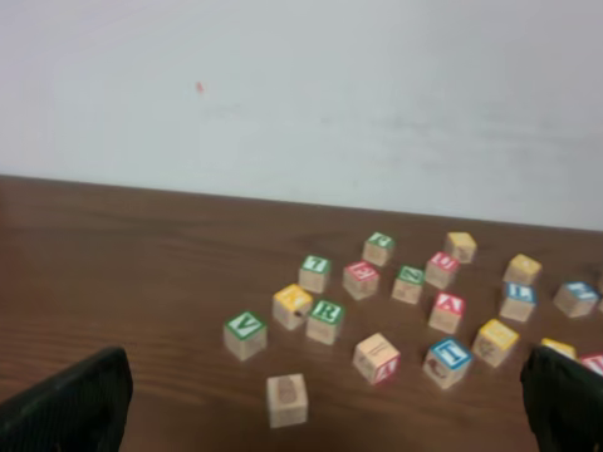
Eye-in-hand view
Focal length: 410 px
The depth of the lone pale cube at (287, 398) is 33.5 cm.
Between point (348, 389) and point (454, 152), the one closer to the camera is point (348, 389).
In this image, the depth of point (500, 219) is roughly 63.8 cm.
